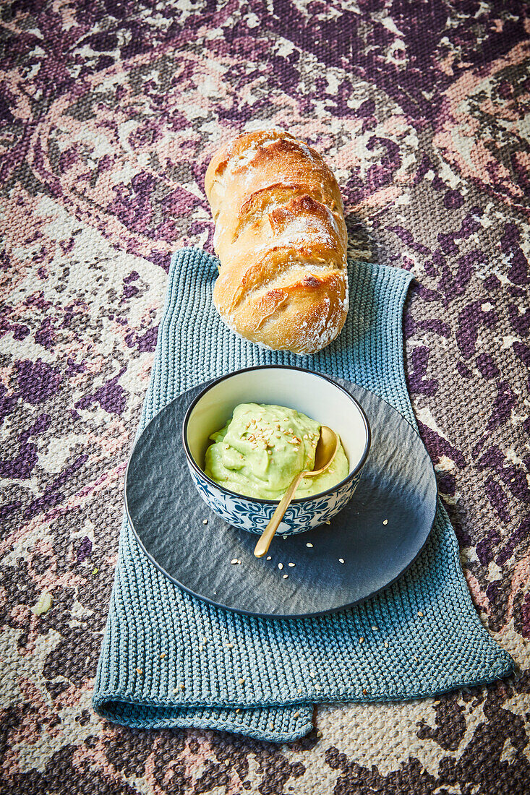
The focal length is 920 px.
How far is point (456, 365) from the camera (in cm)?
76.9
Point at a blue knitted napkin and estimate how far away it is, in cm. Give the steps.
Position in the image: (284, 654)
Edges: (280, 738), (352, 264)
Size in pixels = √((352 - 280)² + (738 - 264)²) = 479 px
Actual size ≈ 31.0 cm
Depth = focal length × actual size / size in pixels = 920 × 31.0 / 479 = 59.5 cm
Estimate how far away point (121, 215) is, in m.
0.88
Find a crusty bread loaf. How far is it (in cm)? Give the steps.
Position in the image: (278, 243)
Edges: (259, 131), (298, 352)
Size in pixels = √((298 - 259)² + (352 - 131)²) = 224 px
Actual size ≈ 18.5 cm
Depth = focal length × actual size / size in pixels = 920 × 18.5 / 224 = 76.0 cm
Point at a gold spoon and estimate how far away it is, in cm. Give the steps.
Position in the image: (319, 467)
Edges: (255, 556), (335, 433)
Size in pixels = √((335 - 255)² + (556 - 433)²) = 147 px
Actual size ≈ 9.7 cm
Depth = focal length × actual size / size in pixels = 920 × 9.7 / 147 = 60.7 cm
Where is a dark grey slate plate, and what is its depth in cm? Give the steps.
Position in the image: (314, 566)
Edges: (132, 526), (433, 519)
Size in pixels = √((433 - 132)² + (526 - 519)²) = 301 px
Actual size ≈ 19.9 cm
Depth = focal length × actual size / size in pixels = 920 × 19.9 / 301 = 60.8 cm
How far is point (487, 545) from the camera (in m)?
0.66
